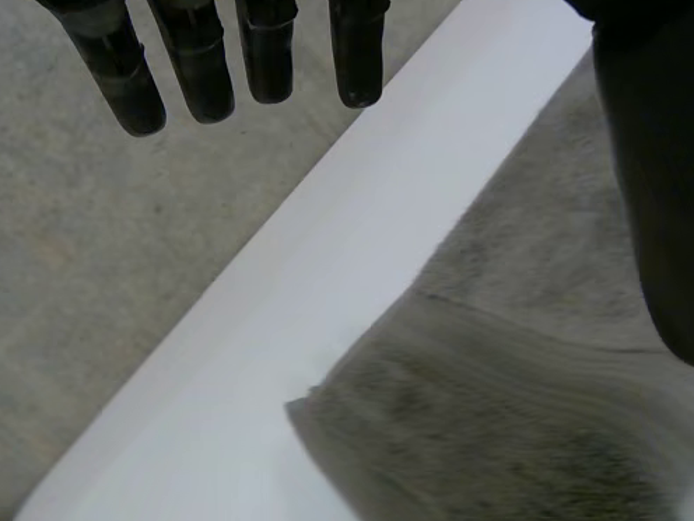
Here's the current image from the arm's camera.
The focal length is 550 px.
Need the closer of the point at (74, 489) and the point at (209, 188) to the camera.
point at (74, 489)
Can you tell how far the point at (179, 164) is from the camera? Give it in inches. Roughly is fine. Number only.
24
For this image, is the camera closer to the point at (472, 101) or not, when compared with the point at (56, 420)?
yes
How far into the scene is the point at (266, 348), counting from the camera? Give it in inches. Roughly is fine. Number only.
17
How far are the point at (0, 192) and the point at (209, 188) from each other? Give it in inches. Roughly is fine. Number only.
8
